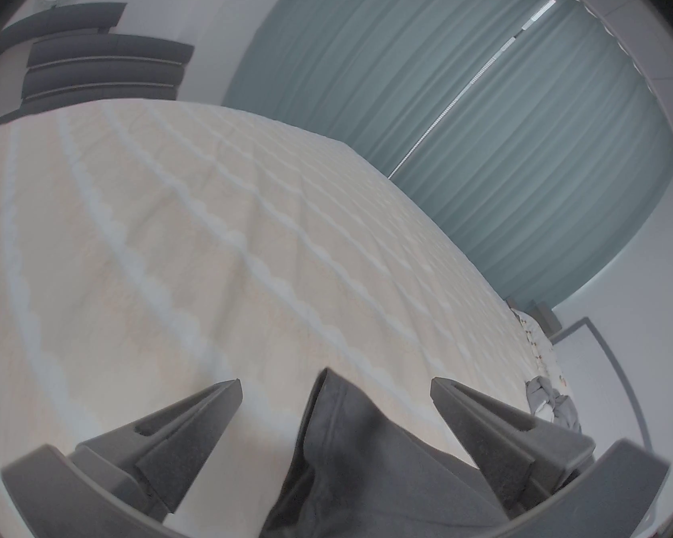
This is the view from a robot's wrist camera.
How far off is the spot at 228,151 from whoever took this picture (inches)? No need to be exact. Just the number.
11

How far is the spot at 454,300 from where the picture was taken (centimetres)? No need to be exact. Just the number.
41

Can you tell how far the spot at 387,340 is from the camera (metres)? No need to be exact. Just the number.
0.20

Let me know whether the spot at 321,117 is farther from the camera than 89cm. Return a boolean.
true

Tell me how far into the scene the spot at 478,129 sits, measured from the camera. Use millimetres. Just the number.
1025

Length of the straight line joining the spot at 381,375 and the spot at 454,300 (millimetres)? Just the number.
329

